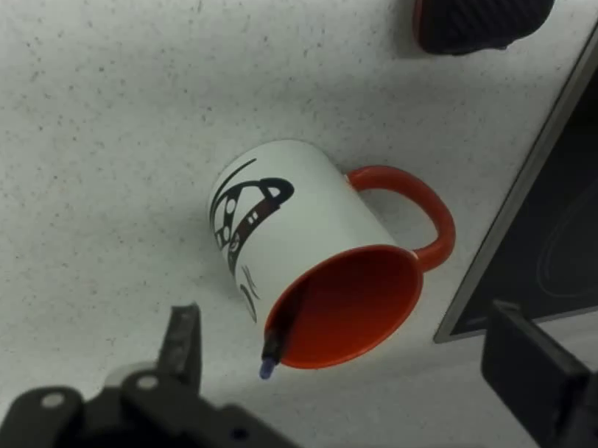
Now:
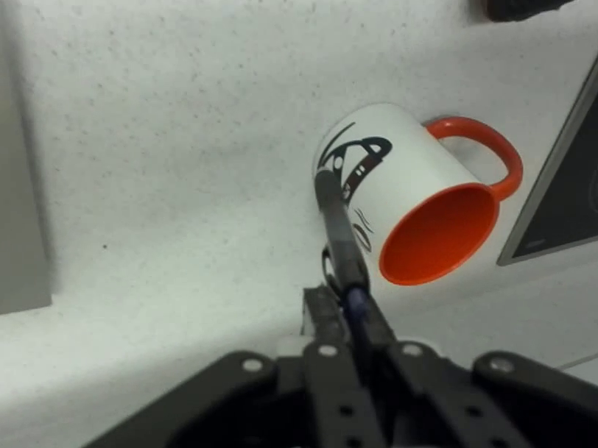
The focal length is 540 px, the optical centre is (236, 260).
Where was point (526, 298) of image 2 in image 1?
[464, 380]
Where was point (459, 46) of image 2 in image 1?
[388, 81]
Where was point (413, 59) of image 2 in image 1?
[331, 89]
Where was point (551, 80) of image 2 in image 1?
[496, 136]
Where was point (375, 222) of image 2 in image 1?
[263, 285]
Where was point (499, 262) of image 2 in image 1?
[436, 339]
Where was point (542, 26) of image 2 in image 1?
[487, 70]
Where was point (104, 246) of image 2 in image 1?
out of view
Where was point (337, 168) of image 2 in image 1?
[229, 213]
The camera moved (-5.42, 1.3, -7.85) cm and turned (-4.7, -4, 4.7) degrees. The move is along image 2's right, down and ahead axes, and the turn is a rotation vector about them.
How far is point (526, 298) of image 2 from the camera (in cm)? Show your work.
Match in image 1: (464, 380)
Lens distortion: small
Corrected for the turn = (464, 380) rotated by (4.7, 4, -4.7) degrees = (514, 317)
Parallax in y = 317 − 298 = 19 px
Pixels from centre = 317 − 260 = 57 px
Depth = (focal length × move down − pixels from centre × move ahead) / parallax = (540 × 1.3 − 57 × (-7.85)) / 19 = (702 − (-447.45)) / 19 = 1149.45 / 19 = 60.5 cm
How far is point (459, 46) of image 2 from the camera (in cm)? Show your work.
Match in image 1: (388, 81)
Lens distortion: small
Corrected for the turn = (388, 81) rotated by (4.7, 4, -4.7) degrees = (417, 11)
Parallax in x = 417 − 459 = -42 px
Pixels from centre = 417 − 236 = 181 px
Depth = (focal length × move right − pixels from centre × move ahead) / parallax = (540 × (-5.42) − 181 × (-7.85)) / (-42) = (-2926.8 − (-1420.85)) / (-42) = -1505.95 / (-42) = 35.9 cm
